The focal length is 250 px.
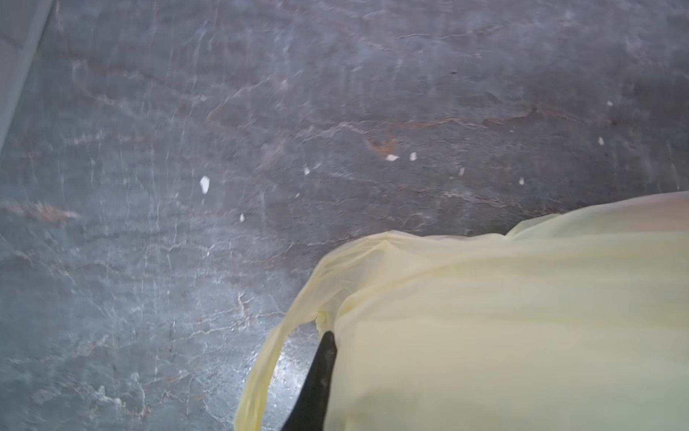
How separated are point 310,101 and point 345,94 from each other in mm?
24

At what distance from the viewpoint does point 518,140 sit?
0.537ft

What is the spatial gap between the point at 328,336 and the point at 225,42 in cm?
19.2

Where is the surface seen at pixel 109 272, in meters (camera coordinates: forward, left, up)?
(0.174, 0.163, -0.037)

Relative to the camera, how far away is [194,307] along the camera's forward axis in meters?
0.171

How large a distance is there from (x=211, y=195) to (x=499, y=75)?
8.35 inches

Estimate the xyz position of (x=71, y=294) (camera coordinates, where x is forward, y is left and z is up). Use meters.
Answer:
(0.175, 0.190, -0.051)

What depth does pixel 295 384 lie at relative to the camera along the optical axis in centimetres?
16.8

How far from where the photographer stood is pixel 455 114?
165mm

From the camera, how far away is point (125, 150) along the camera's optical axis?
17.5 centimetres

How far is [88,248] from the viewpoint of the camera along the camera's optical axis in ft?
0.574

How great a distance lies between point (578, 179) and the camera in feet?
0.531

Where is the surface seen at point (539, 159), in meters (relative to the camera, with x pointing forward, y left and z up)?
(0.163, -0.130, 0.035)

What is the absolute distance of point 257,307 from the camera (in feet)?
0.556

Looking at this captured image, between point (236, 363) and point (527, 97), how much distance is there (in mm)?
257

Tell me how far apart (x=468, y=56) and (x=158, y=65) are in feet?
0.717

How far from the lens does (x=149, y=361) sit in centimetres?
17.2
